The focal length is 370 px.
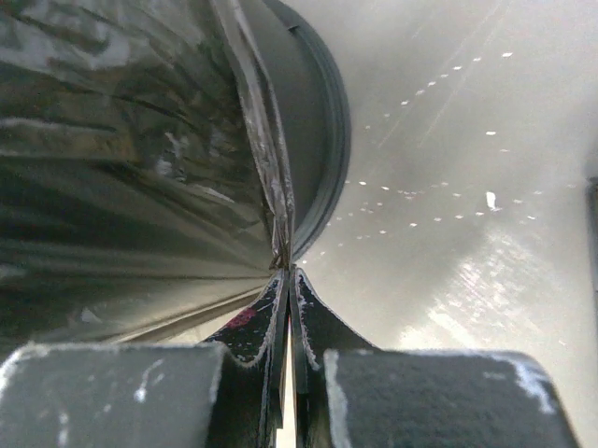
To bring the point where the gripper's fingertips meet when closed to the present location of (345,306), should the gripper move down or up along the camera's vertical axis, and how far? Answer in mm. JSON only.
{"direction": "down", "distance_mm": 38}

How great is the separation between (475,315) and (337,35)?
0.211m

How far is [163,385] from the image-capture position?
3.1 centimetres

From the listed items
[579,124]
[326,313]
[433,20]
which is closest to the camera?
[326,313]

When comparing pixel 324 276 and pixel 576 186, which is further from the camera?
pixel 324 276

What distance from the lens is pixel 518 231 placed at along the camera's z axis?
0.225 meters

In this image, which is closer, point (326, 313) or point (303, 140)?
point (326, 313)

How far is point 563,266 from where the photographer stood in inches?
8.60

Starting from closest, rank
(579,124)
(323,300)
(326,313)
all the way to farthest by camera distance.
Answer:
1. (326,313)
2. (579,124)
3. (323,300)

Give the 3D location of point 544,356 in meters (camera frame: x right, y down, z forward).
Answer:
(0.154, 0.081, 0.227)

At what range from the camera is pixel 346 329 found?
8.8 centimetres

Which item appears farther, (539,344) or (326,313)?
(539,344)

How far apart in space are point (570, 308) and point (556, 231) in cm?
4.8

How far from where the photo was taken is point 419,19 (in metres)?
0.232

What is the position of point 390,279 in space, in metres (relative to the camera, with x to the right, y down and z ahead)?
(0.064, 0.037, 0.255)

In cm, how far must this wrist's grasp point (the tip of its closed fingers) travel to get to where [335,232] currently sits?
12.1

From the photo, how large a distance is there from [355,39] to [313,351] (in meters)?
0.234

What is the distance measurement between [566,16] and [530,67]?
0.100ft

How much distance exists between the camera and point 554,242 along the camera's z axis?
219mm

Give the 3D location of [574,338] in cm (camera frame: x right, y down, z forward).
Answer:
(16.8, 6.8, 22.1)

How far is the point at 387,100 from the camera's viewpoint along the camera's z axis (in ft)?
0.799

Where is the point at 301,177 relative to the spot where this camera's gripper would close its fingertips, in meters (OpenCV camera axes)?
(0.005, -0.053, 0.096)

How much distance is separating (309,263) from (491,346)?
13.4 cm

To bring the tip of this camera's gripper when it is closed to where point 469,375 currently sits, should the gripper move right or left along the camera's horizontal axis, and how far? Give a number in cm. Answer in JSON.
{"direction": "right", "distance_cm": 1.9}

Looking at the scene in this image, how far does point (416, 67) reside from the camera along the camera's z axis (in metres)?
0.235

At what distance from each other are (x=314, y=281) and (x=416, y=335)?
3.18 inches

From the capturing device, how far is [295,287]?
0.120m
